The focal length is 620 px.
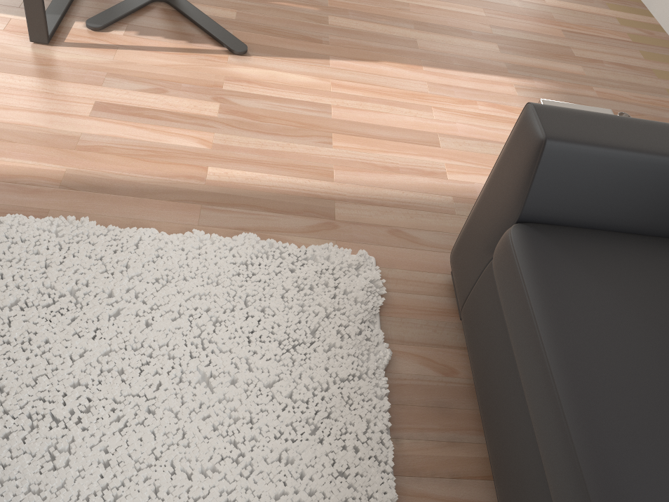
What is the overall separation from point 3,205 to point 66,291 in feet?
1.25

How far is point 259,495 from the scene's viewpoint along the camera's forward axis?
1361 mm

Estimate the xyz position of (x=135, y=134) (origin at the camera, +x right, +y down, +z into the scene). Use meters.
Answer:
(-0.66, -0.38, 2.01)

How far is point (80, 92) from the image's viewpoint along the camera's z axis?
6.86 feet

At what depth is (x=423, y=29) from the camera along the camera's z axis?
9.32 feet

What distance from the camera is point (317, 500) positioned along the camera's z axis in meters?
1.38

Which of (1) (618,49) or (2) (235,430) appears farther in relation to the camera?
(1) (618,49)

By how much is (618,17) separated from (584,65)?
28.6 inches

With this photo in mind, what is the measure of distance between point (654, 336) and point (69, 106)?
1837 millimetres

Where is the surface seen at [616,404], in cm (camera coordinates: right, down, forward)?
(50, 27, 114)

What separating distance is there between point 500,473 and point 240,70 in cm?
168

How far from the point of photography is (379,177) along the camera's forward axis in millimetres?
2110

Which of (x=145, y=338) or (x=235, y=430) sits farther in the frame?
(x=145, y=338)

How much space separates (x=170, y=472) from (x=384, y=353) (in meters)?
0.59

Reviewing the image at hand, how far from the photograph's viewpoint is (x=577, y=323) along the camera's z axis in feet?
4.07

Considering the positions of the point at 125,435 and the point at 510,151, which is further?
the point at 510,151

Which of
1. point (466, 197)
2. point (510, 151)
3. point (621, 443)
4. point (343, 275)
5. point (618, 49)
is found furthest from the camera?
point (618, 49)

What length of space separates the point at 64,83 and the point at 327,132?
36.9 inches

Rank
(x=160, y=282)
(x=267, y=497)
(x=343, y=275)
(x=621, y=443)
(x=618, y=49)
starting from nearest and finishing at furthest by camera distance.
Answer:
(x=621, y=443) → (x=267, y=497) → (x=160, y=282) → (x=343, y=275) → (x=618, y=49)

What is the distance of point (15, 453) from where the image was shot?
4.31 feet

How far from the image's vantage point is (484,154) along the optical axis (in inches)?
90.9

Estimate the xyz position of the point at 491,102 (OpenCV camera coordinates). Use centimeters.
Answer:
(66, -62, 255)

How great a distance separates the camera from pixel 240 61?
7.84 ft
